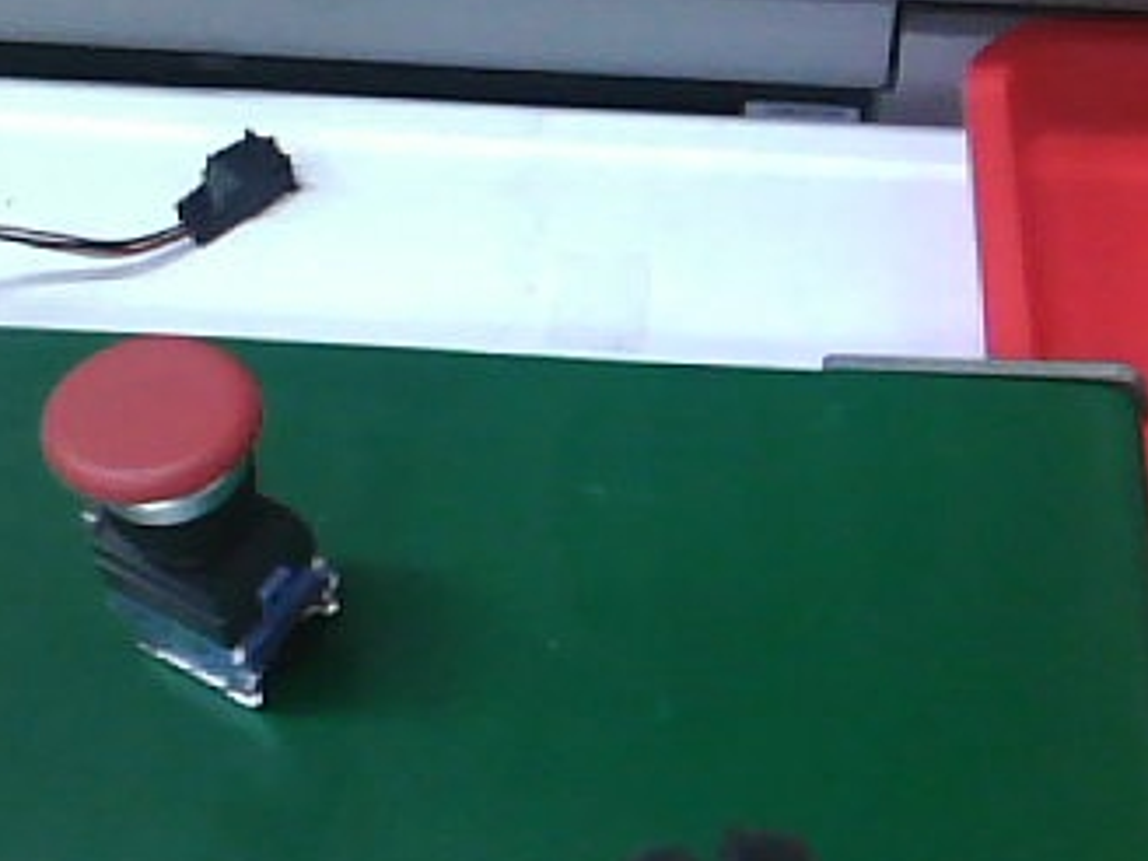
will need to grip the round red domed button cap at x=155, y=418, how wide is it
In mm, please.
38 mm
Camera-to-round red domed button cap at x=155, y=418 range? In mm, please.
309 mm
